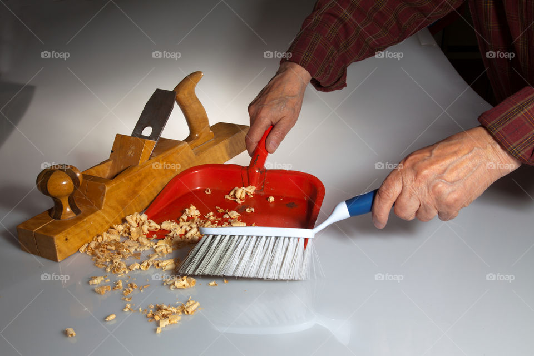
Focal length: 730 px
Question: Not the length, the width: how wide is the wooden hand plane? In centimetres, please. Round it.
Answer: 8

